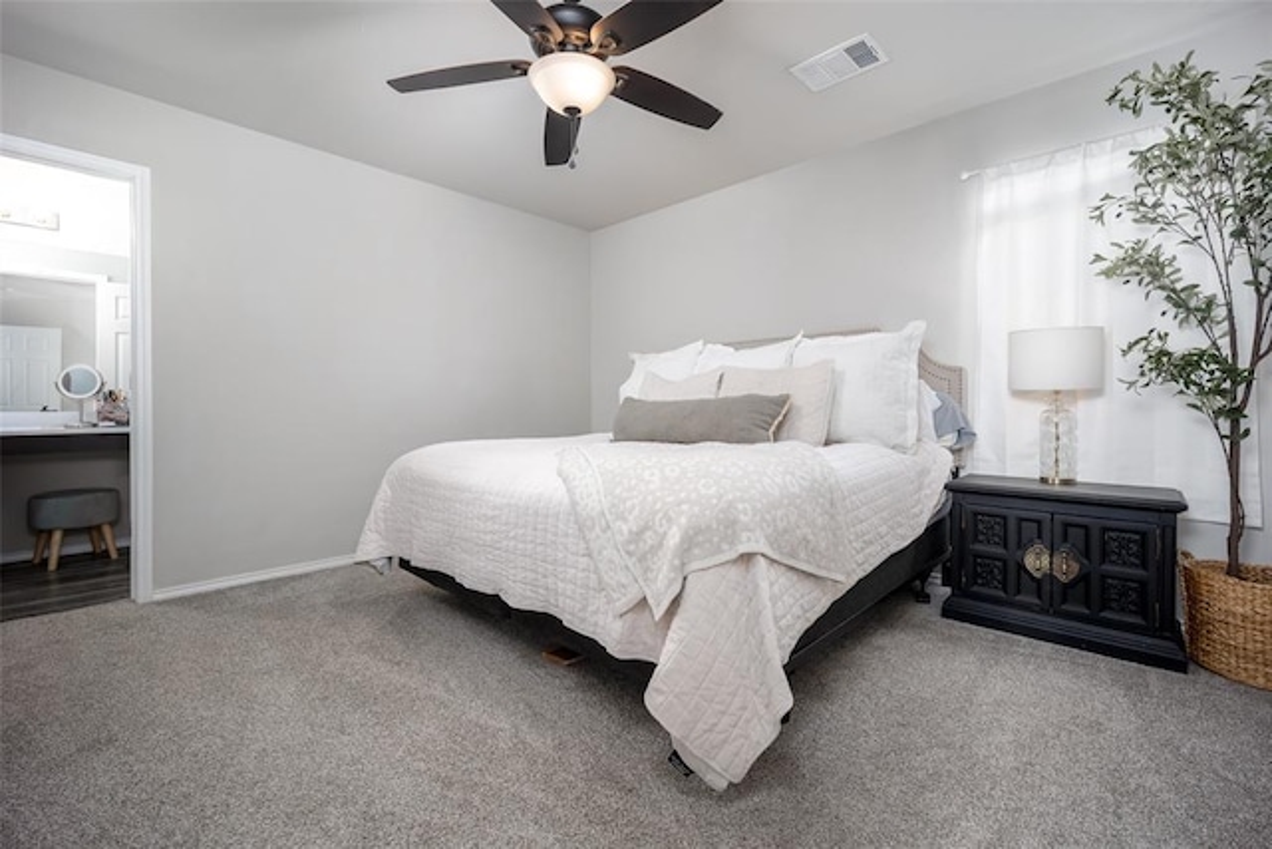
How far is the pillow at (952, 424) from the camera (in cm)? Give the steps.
Endpoints: (935, 392), (966, 448)
Actual size ~ 32.3 cm
Size in the image = sqrt((966 - 935)**2 + (448 - 392)**2) = 64 px
Focal length ~ 550 px
Depth = focal length * actual size / size in the image = 550 * 32.3 / 64 = 277.6 cm
